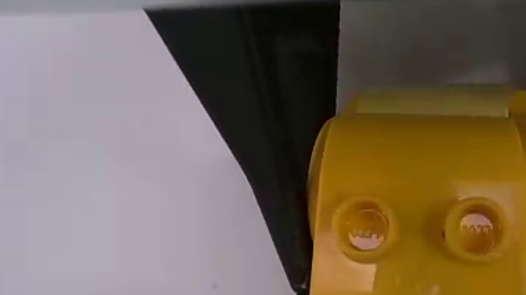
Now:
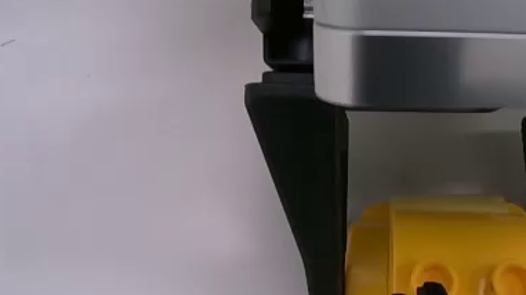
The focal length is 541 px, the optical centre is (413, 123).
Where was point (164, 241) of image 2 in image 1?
[144, 155]
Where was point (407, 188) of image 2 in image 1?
[421, 78]
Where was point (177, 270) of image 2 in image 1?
[158, 188]
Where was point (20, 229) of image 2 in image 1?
[2, 145]
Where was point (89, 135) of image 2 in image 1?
[62, 34]
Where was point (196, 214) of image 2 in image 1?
[176, 121]
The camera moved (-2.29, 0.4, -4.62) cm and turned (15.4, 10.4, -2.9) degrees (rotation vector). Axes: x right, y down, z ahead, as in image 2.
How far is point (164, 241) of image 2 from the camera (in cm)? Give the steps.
Match in image 1: (144, 155)
Lens distortion: small
Without the rotation = (144, 155) rotated by (-15.4, -10.4, 2.9) degrees = (-18, 302)
Parallax in x = -18 - 164 = -182 px
Pixels from centre = -18 - 413 = -431 px
Depth = (focal length * move right - pixels from centre * move ahead) / parallax = (541 * (-2.29) - (-431) * (-4.62)) / (-182) = (-1238.89 - 1991.22) / (-182) = -3230.11 / (-182) = 17.7 cm
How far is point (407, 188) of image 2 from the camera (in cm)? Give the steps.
Match in image 1: (421, 78)
Lens distortion: small
Without the rotation = (421, 78) rotated by (-15.4, -10.4, 2.9) degrees = (319, 223)
Parallax in x = 319 - 407 = -88 px
Pixels from centre = 319 - 413 = -94 px
Depth = (focal length * move right - pixels from centre * move ahead) / parallax = (541 * (-2.29) - (-94) * (-4.62)) / (-88) = (-1238.89 - 434.28) / (-88) = -1673.17 / (-88) = 19.0 cm
